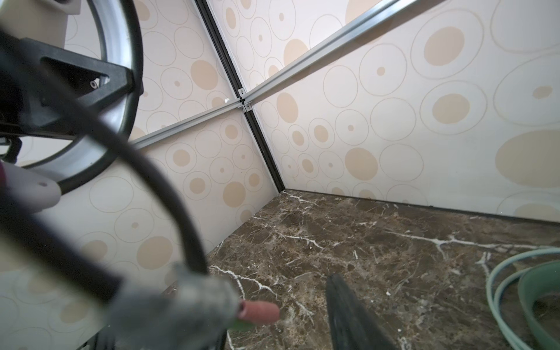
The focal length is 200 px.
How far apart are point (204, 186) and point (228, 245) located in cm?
23.2

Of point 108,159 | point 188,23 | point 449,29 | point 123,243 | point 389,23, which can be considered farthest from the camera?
point 188,23

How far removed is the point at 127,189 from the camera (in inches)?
24.55

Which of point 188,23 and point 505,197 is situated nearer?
point 505,197

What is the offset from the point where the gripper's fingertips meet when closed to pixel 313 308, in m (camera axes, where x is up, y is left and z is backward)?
(-0.197, -0.067, -0.286)

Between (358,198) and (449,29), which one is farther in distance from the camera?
(358,198)

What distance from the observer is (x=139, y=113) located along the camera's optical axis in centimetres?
64.0

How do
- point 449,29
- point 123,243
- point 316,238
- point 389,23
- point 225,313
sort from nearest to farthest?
point 225,313 < point 449,29 < point 389,23 < point 316,238 < point 123,243

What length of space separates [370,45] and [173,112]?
0.642 metres

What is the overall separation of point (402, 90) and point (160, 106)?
726 millimetres

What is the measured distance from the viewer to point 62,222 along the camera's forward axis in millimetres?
539

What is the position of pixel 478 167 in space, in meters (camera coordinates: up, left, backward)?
(0.009, -0.411, -0.406)

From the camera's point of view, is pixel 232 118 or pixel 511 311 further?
pixel 232 118

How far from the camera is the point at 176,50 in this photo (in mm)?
705

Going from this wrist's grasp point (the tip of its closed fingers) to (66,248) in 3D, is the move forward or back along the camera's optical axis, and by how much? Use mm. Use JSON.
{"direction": "back", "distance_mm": 34}

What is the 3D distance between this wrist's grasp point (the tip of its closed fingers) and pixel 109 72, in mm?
198

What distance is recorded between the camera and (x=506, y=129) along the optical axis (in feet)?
1.153

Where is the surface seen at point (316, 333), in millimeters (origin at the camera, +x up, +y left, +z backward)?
(-262, -64, -340)

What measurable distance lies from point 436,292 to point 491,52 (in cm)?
37.9

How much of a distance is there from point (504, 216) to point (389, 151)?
0.803ft

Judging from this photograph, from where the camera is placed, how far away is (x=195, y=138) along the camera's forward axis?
2.458 ft

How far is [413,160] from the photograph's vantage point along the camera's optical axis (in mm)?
492

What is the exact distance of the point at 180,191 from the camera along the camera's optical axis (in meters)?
0.719

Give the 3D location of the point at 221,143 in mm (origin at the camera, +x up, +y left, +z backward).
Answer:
(111, 239, -811)

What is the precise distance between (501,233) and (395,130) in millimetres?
268

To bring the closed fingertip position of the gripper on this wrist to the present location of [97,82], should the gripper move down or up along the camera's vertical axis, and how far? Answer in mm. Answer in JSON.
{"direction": "up", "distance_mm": 124}

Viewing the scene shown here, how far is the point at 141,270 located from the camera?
0.648 m
